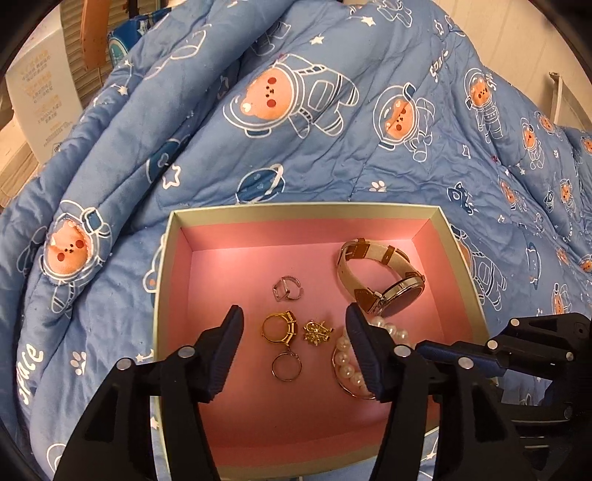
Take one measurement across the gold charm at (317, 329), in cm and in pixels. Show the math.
True span ≈ 1.6 cm
Edge pixels: (311, 344), (321, 322)
Apparent span = √((321 - 311)² + (344 - 322)²) = 24 px
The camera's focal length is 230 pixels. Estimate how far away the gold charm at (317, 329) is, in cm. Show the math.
Depth = focal length · true span / apparent span = 230 · 1.6 / 24 = 15.3 cm
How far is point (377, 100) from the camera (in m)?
0.18
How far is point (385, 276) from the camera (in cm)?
16.9
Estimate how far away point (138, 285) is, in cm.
13.7
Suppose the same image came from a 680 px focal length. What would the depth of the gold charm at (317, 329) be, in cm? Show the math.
Depth = focal length · true span / apparent span = 680 · 1.6 / 24 = 45.3 cm
